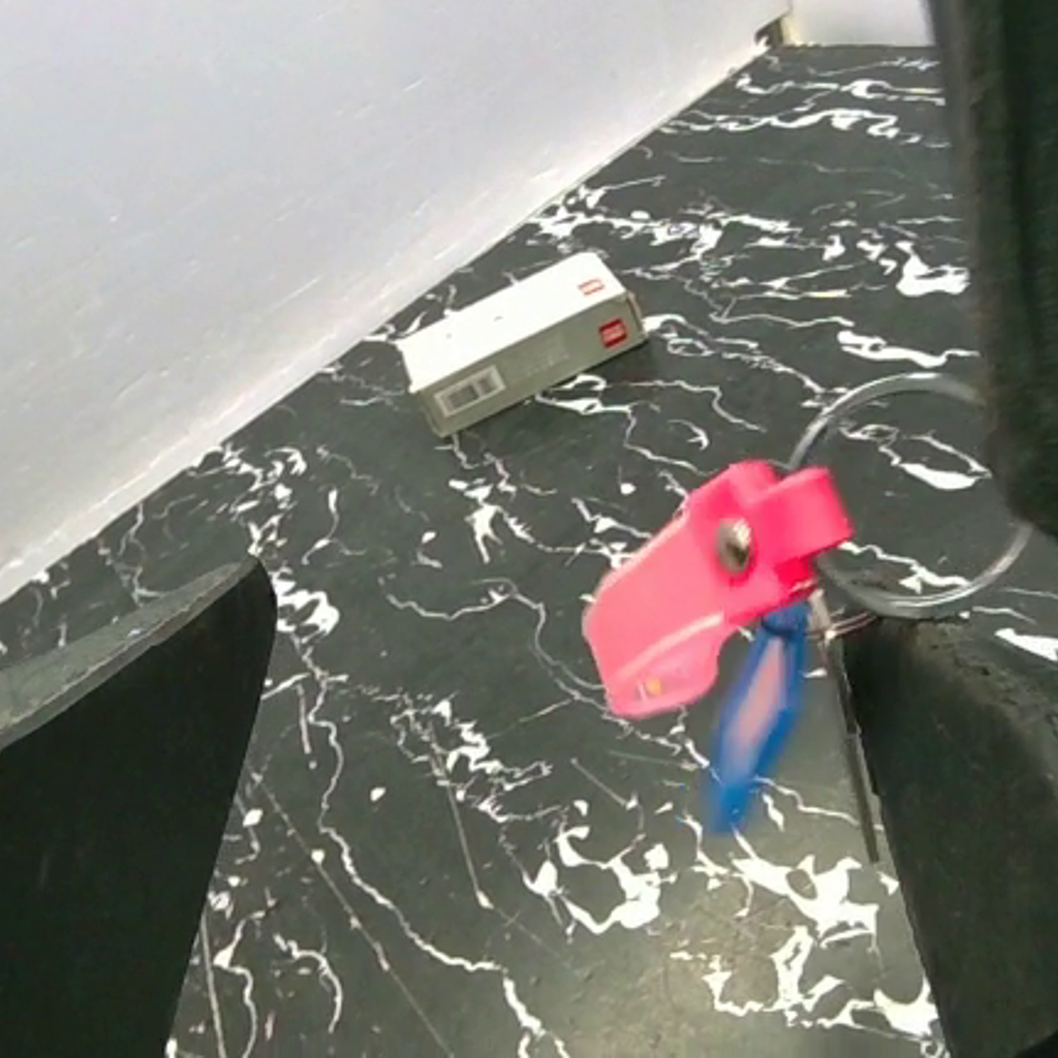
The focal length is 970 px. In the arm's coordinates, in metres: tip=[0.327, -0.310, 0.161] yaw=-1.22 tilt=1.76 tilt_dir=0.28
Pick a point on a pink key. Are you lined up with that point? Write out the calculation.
Pink key: pixel (718, 595)
Where the gripper would land, going straight down: (751, 1003)
Gap right in the image ≈ 0.026 m (as if seen from straight overhead; perspective puts the point's pixel left of the landing spot)
Gap up in the image ≈ -0.011 m (as if seen from straight overhead; perspective puts the point's pixel above the landing spot)
Image right, in the arm's axes = (cos(yaw), sin(yaw)) = (cos(-1.22), sin(-1.22)) = (0.344, -0.939)
Image up, in the arm's axes = (-sin(yaw), cos(yaw)) = (0.939, 0.344)
Move = gap right × image right + gap up × image up = 0.026 × (0.344, -0.939) + (-0.011) × (0.939, 0.344) = (-0.001, -0.028) m
Target = tip + move = (0.327, -0.310) + (-0.001, -0.028) = (0.326, -0.338) m
Distance to move = √((-0.001)² + (-0.028)²) = 0.028 m
Lined up (within 0.02 m)? 0.028 ≥ 0.02, so no
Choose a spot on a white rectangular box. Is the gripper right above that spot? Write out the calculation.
White rectangular box: pixel (524, 347)
Where the gripper would land, going straight down: (751, 1003)
Gap right in the image ≈ -0.059 m
Gap up in the image ≈ 0.295 m
Image right, in the arm's axes = (cos(yaw), sin(yaw)) = (cos(-1.22), sin(-1.22)) = (0.344, -0.939)
Image up, in the arm's axes = (-sin(yaw), cos(yaw)) = (0.939, 0.344)
Move = gap right × image right + gap up × image up = -0.059 × (0.344, -0.939) + 0.295 × (0.939, 0.344) = (0.257, 0.157) m
Target = tip + move = (0.327, -0.310) + (0.257, 0.157) = (0.584, -0.153) m
Distance to move = √(0.257² + 0.157²) = 0.301 m
Lined up (within 0.02 m)? 0.301 ≥ 0.02, so no
